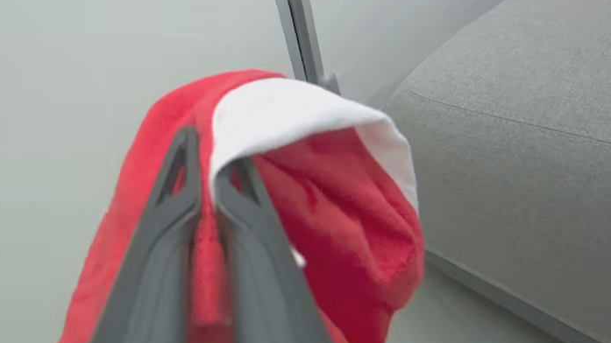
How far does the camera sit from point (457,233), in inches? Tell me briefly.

About 22.6 inches from the camera.

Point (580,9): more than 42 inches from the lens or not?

no

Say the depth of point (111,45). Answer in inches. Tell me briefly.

Roughly 20.7 inches from the viewpoint.

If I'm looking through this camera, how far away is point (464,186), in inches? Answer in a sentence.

It's about 20.6 inches away.

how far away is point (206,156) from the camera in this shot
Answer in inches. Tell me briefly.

Around 3.5 inches.

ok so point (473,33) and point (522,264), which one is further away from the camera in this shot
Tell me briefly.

Point (473,33), by depth.

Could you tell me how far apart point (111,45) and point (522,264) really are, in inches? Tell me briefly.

About 21.7 inches.

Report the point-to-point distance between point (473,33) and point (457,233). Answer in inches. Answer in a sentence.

They're about 10.5 inches apart.

